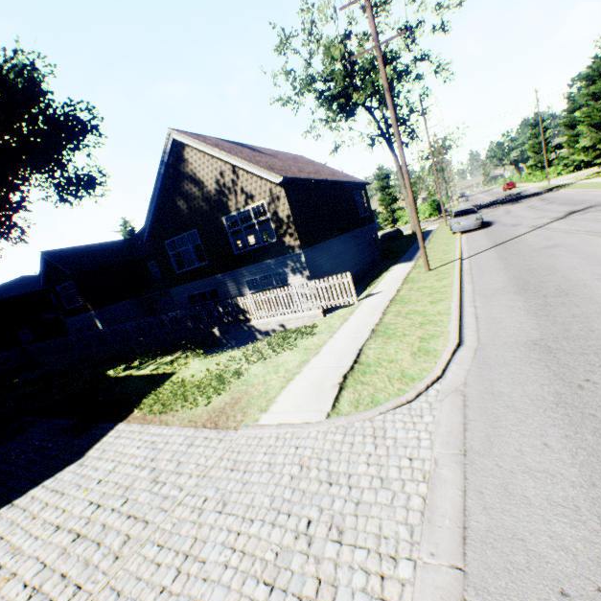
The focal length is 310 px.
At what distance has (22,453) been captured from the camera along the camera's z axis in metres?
7.71

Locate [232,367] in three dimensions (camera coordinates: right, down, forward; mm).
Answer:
(-2058, 2025, 9255)

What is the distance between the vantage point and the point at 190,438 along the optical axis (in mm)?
5992

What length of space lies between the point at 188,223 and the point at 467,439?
17439 mm

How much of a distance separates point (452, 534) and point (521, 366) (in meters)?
3.28

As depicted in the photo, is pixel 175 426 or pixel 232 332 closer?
pixel 175 426

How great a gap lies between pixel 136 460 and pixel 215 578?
3.52 m

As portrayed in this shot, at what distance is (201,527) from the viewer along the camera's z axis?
3788mm

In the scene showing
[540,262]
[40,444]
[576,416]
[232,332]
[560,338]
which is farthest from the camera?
[232,332]

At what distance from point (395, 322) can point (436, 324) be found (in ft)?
3.95

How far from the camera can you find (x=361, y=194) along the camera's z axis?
27446 mm

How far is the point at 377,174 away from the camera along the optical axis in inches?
2002

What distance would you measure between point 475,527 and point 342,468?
1.59m

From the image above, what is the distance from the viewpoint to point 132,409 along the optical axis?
841 cm

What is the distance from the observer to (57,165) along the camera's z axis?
28.6 m

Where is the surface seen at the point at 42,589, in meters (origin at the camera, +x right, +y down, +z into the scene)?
(-3.09, 3.46, 3.65)

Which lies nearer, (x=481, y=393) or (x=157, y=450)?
(x=481, y=393)

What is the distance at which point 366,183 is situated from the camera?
25.9m

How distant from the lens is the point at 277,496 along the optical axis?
12.7ft

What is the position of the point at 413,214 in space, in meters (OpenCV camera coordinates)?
(4.71, -3.60, 12.81)

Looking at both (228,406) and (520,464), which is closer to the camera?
(520,464)

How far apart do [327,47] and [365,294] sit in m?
24.7

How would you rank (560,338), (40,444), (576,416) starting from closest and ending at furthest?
(576,416) < (560,338) < (40,444)
